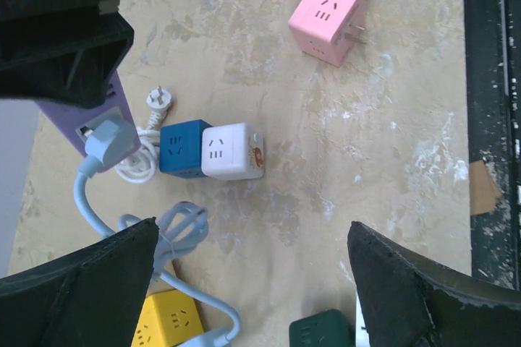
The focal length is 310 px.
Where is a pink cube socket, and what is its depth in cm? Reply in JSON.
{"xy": [325, 19], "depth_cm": 32.9}
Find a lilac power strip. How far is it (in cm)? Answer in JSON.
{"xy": [76, 121], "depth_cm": 20.6}
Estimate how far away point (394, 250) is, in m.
0.104
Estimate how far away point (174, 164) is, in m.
0.370
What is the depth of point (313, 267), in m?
0.348
